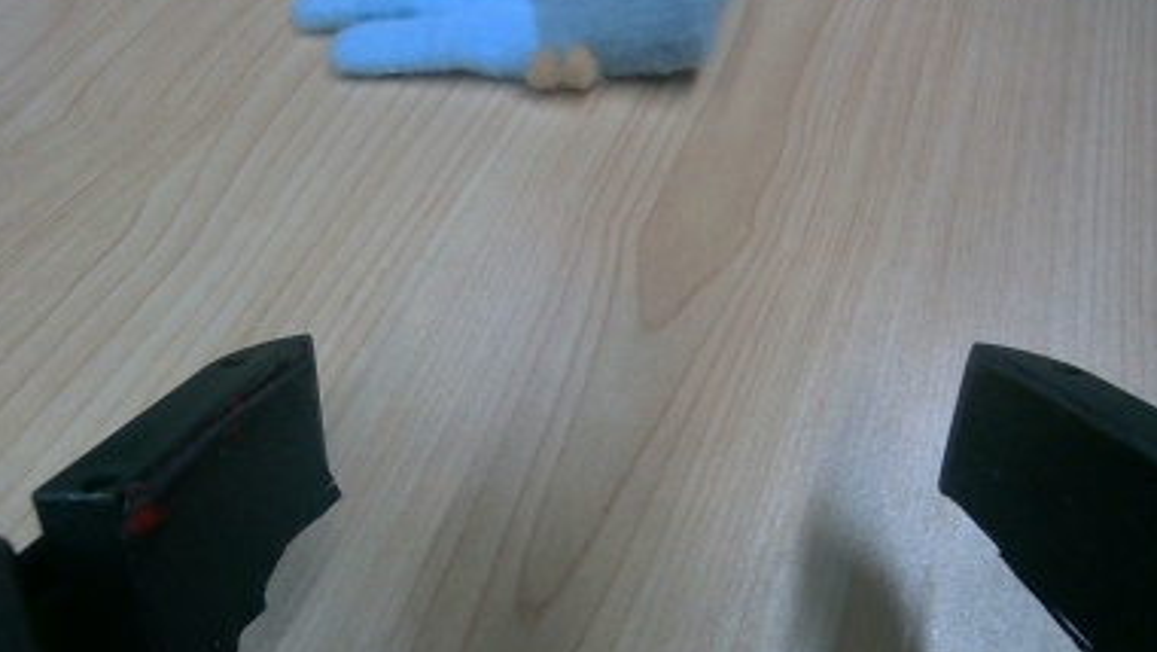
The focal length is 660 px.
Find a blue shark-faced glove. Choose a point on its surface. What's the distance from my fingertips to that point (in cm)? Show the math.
Where the fingertips would meet: at (632, 382), depth ≈ 11.2 cm
Blue shark-faced glove: at (561, 31), depth ≈ 16.6 cm
Ahead = object depth - fingertip depth = 16.6 - 11.2 = 5.4 cm
Right of the fingertips ≈ -1.3 cm
Down from the fingertips ≈ -8.5 cm
Distance = √(ahead² + right² + down²) = √(5.4² + (-1.3)² + (-8.5)²) = 10.2 cm
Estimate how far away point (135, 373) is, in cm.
13.7
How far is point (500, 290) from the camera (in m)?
0.141
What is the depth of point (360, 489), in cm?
12.0
